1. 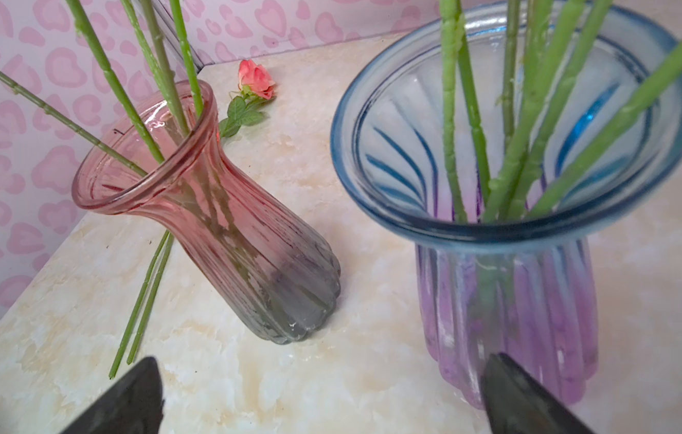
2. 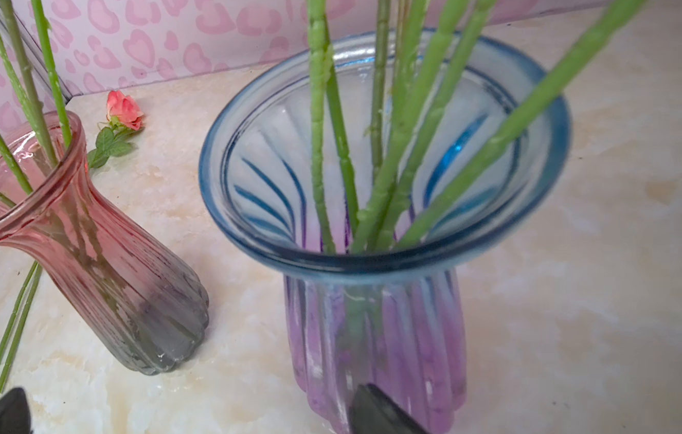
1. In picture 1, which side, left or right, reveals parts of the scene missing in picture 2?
Left
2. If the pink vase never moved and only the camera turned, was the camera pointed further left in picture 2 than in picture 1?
No
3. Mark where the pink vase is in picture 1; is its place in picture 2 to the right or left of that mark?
Left
